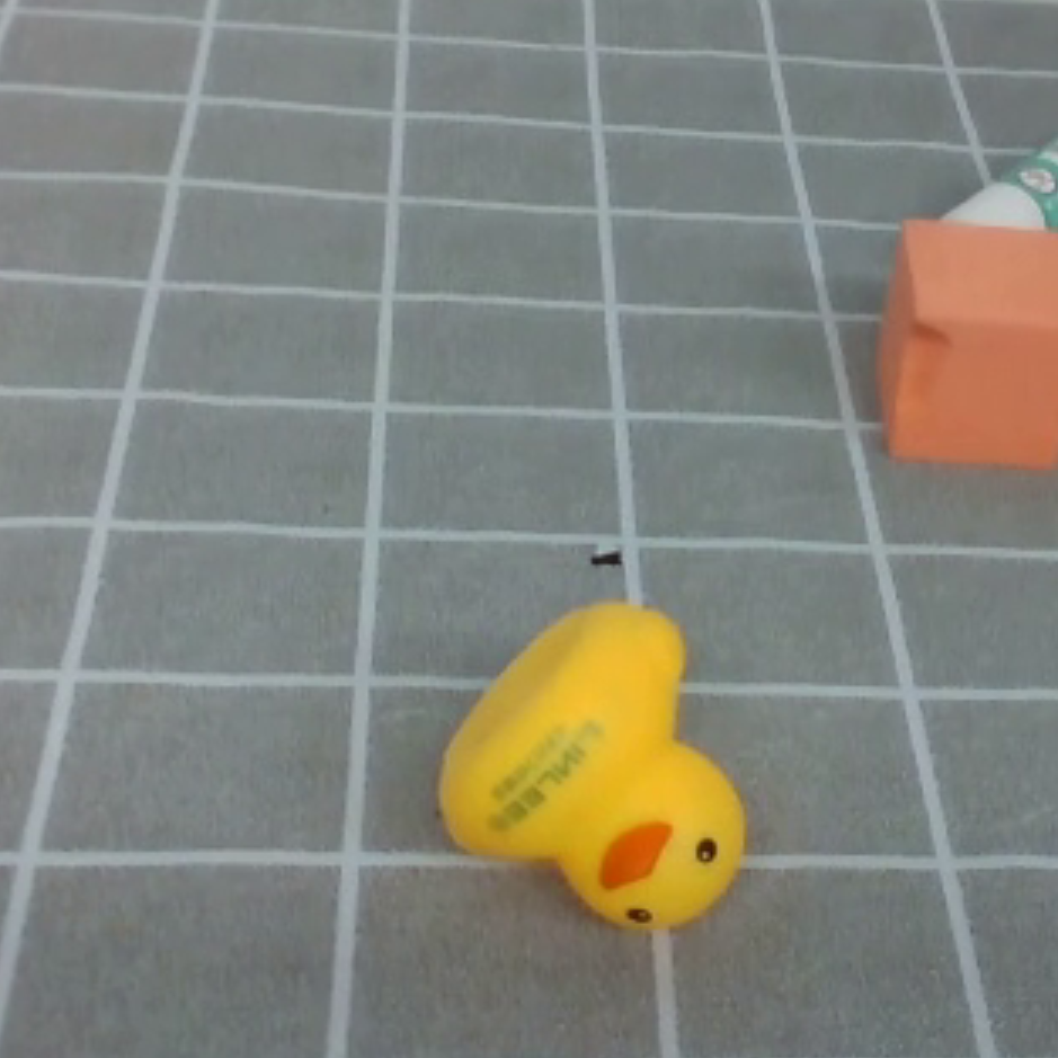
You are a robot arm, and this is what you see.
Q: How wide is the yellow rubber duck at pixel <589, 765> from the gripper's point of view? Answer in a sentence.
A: For the yellow rubber duck at pixel <589, 765>, the width is 4.7 cm.
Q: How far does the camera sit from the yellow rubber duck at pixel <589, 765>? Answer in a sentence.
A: In camera coordinates, the yellow rubber duck at pixel <589, 765> has a depth of 31.7 cm.
